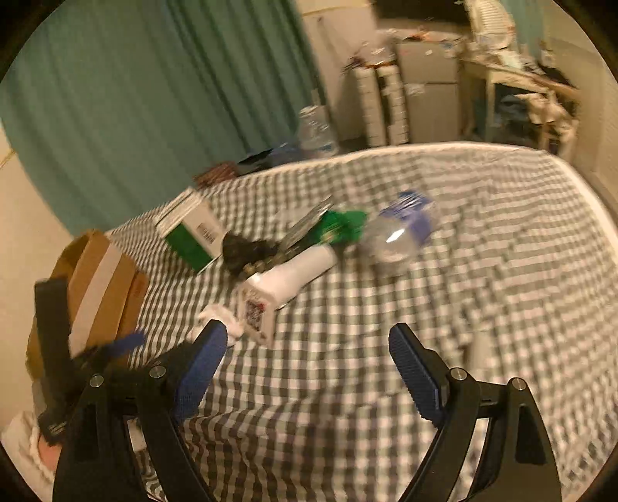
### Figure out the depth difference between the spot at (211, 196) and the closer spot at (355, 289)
about 182 mm

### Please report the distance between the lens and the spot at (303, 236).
about 255 mm

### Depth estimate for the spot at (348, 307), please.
about 229 mm

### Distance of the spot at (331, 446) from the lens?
about 152 mm

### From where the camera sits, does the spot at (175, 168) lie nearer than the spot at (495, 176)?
no

